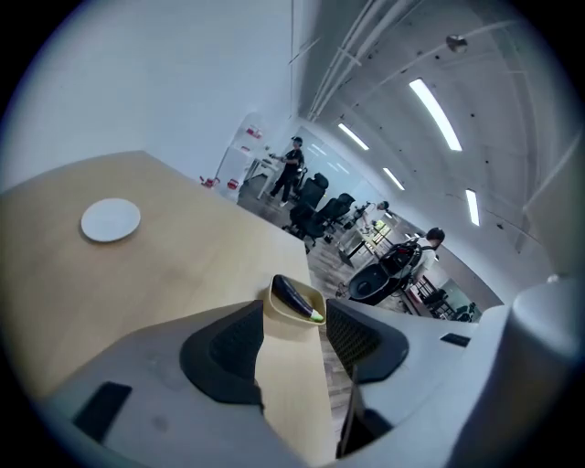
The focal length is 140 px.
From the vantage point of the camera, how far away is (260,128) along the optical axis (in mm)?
1303

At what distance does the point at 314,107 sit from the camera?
9.070 ft

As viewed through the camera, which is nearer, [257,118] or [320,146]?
[257,118]

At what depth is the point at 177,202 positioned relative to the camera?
361 mm

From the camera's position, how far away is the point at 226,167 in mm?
1450

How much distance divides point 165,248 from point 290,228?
84.85 inches

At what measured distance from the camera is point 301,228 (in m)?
1.879

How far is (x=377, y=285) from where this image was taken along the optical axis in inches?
48.63

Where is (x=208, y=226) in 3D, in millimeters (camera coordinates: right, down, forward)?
(-260, -22, 380)

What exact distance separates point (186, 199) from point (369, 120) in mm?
5043

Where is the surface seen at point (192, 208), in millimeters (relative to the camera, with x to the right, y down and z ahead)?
(-331, -80, 385)

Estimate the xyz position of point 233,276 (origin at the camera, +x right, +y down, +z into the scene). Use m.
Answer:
(-0.147, 0.104, 0.309)

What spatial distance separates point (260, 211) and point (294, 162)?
4.388 feet

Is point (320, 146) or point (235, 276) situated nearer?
point (235, 276)

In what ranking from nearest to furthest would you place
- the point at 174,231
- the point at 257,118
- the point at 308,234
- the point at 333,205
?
the point at 174,231, the point at 257,118, the point at 308,234, the point at 333,205

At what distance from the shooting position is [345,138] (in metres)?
3.890

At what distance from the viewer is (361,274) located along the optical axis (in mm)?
1408

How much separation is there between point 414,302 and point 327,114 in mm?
5003

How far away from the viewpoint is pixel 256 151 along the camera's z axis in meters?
1.530

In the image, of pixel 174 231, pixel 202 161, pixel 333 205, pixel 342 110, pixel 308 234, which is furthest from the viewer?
pixel 342 110

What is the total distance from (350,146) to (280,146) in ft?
7.747

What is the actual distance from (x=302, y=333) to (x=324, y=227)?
2.234 metres

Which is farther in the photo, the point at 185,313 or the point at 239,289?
the point at 239,289
